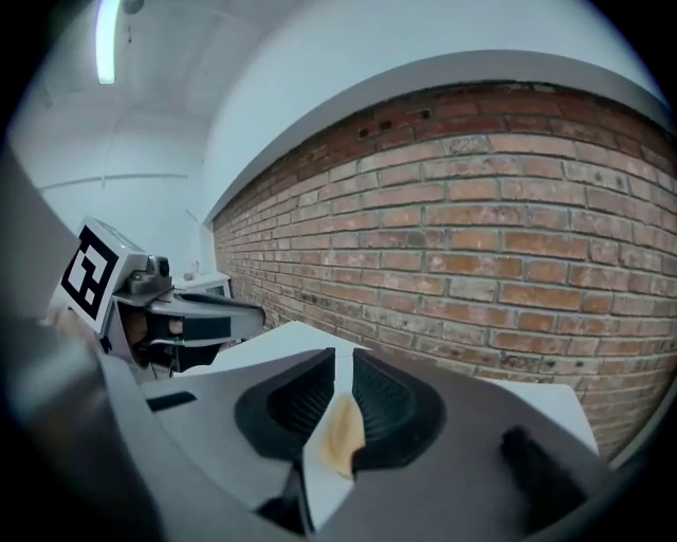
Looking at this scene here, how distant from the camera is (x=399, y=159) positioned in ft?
1.24

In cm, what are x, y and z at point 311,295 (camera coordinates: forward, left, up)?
(67.8, 12.5, -11.1)

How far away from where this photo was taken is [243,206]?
1.05 metres

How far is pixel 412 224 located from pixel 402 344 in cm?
35.3

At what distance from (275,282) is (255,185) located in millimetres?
646

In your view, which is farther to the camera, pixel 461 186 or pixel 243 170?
pixel 243 170

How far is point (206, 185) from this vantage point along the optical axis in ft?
4.44

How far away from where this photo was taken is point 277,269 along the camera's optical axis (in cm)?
82.7

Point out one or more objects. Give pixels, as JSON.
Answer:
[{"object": "sponge", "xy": [341, 437]}]

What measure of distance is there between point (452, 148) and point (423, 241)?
10.01 inches

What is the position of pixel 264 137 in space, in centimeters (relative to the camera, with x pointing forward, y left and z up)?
(52.3, 32.0, 56.4)

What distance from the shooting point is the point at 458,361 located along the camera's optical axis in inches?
13.69

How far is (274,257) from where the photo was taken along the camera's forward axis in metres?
0.83

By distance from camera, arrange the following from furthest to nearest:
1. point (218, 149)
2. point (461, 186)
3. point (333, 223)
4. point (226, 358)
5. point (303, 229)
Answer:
point (218, 149)
point (303, 229)
point (333, 223)
point (226, 358)
point (461, 186)

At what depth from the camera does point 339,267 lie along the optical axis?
56.2cm

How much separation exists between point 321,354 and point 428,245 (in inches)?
14.95

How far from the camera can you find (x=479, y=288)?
307 mm

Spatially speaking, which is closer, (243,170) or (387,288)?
(387,288)
